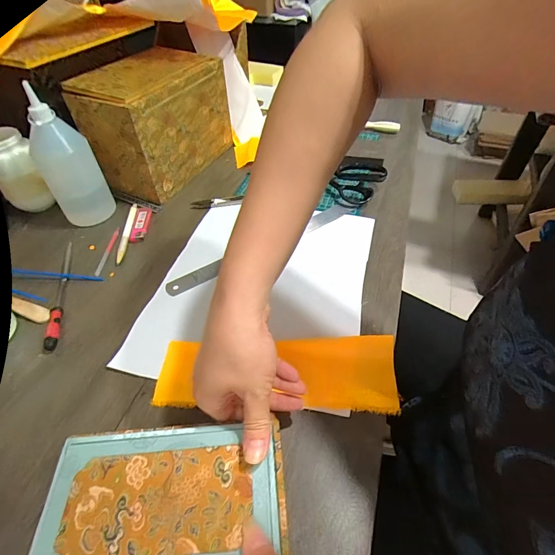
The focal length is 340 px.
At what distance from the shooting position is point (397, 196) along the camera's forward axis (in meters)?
0.576

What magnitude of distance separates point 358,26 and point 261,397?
0.270 metres

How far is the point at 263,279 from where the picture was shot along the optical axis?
24.2 centimetres

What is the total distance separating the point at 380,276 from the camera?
17.85 inches

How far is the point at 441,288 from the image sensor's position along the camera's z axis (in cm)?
138.7

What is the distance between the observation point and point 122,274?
47.6 centimetres

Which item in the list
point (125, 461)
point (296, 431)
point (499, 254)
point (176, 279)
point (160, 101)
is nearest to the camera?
point (125, 461)

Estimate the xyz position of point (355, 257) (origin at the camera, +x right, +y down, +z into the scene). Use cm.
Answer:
(11.3, -2.9, 48.9)

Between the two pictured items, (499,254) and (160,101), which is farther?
(499,254)

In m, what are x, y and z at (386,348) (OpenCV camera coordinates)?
(0.117, 0.077, 0.364)

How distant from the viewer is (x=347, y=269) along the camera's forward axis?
1.553 feet

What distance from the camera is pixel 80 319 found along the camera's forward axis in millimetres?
418

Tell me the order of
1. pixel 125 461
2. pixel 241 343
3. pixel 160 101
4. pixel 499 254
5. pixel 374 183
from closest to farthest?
pixel 241 343
pixel 125 461
pixel 160 101
pixel 374 183
pixel 499 254

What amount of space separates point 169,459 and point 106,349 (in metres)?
0.181

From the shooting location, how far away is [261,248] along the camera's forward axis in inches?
9.39

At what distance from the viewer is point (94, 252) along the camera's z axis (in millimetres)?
504

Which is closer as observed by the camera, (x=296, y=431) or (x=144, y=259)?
(x=296, y=431)

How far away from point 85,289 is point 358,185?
44.7cm

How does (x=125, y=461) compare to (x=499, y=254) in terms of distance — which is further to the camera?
(x=499, y=254)

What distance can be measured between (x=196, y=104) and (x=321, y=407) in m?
0.528

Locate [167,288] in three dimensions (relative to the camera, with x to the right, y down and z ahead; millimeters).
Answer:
(-147, 15, 454)

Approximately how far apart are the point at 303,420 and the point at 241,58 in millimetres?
710

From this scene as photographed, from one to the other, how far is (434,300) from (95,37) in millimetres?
1339
